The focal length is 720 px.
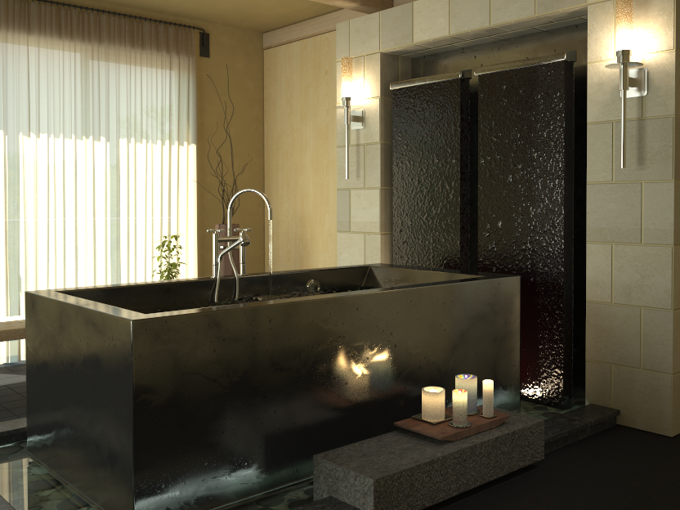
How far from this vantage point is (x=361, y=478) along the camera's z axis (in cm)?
251

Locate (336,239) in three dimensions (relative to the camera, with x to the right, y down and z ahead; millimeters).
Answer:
(-29, -129, 5804)

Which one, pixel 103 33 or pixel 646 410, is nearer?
pixel 646 410

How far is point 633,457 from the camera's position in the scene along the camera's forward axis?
3.22 m

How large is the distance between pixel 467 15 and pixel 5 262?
3545 mm

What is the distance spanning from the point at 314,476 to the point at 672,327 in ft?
6.19

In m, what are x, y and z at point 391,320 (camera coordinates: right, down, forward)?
(0.23, 0.29, 3.17)

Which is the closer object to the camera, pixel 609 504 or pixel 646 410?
pixel 609 504

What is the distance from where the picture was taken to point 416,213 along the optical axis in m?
4.69

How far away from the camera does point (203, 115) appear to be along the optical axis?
6.09 m

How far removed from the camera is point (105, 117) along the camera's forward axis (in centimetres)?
552

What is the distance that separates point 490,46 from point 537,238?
134cm

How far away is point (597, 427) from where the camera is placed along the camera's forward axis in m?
3.56

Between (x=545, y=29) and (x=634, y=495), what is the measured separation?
265 cm

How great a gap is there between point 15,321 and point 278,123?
2.77 metres

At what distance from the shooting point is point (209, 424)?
2602 millimetres

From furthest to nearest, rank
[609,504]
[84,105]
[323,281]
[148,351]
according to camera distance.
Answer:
[84,105] > [323,281] > [609,504] > [148,351]

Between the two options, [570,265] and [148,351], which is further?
[570,265]

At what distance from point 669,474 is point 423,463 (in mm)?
1150

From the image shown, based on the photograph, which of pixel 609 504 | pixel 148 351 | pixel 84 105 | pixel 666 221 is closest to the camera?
pixel 148 351

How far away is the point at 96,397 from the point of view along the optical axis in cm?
264

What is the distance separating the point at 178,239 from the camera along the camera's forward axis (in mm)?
5964

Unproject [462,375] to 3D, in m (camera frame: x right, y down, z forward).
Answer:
(0.53, 0.52, 3.14)
